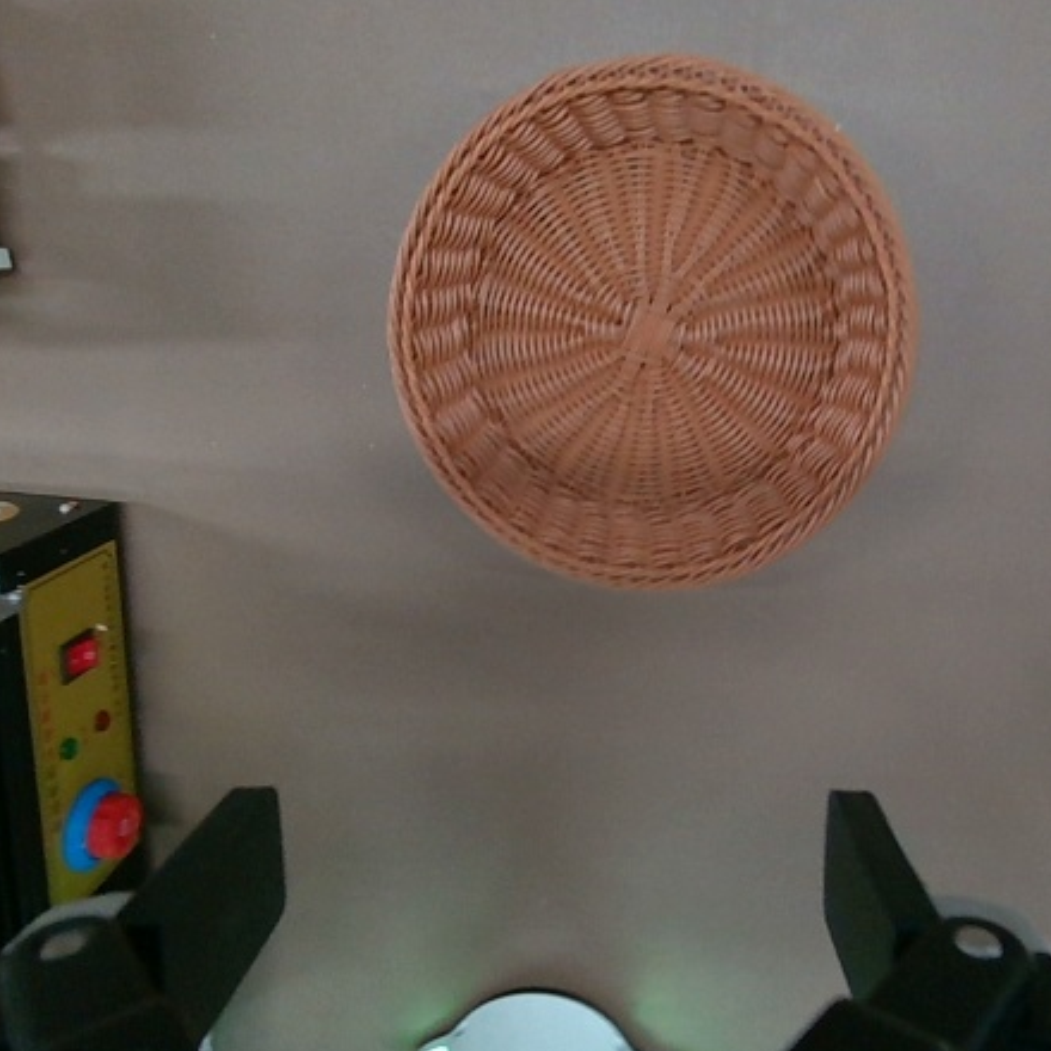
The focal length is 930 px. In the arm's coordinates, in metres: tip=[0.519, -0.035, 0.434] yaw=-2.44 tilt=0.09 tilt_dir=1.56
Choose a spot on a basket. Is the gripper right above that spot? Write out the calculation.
Basket: pixel (653, 304)
Where the gripper would land: (647, 432)
Error right in the picture ≈ 0.005 m
Error up in the picture ≈ 0.077 m
Picture right, in the arm's axes = (cos(yaw), sin(yaw)) = (cos(-2.44), sin(-2.44)) = (-0.764, -0.645)
Picture up, in the arm's axes = (-sin(yaw), cos(yaw)) = (0.645, -0.764)
Move = error right · picture right + error up · picture up = 0.005 · (-0.764, -0.645) + 0.077 · (0.645, -0.764) = (0.046, -0.062) m
New position = tip + move = (0.519, -0.035) + (0.046, -0.062) = (0.565, -0.097) m
Length of the move = √(0.046² + (-0.062)²) = 0.077 m
Lined up (within 0.02 m)? 0.077 ≥ 0.02, so no
